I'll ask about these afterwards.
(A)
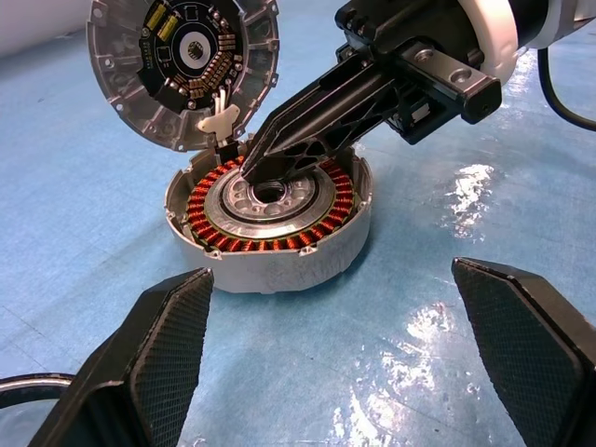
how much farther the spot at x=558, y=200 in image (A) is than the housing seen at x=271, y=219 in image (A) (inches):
2.0
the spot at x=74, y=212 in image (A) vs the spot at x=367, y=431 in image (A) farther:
spot at x=74, y=212 in image (A)
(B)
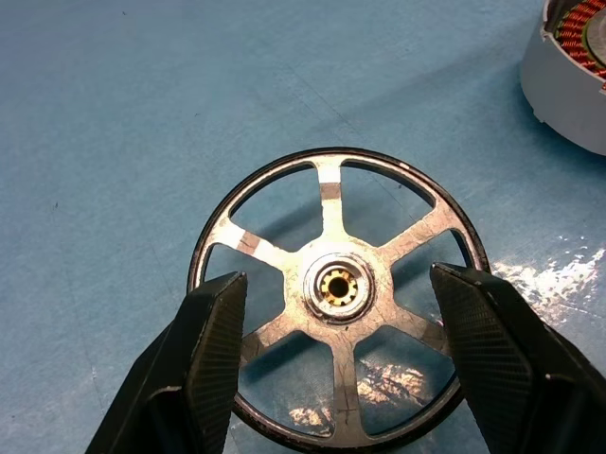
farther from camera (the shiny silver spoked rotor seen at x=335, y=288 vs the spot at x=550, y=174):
spot at x=550, y=174
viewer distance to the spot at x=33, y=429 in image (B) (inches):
5.3
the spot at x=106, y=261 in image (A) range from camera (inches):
7.6
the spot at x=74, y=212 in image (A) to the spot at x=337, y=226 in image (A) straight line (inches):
6.5
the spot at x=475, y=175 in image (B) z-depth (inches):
5.9
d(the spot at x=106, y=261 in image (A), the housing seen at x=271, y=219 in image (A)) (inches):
4.0
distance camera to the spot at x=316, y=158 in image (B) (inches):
4.5
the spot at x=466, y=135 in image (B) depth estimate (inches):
6.3
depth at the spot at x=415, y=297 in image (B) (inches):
4.9
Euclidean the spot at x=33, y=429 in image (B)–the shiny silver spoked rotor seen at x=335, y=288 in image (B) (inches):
4.9
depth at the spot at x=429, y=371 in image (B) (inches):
4.5
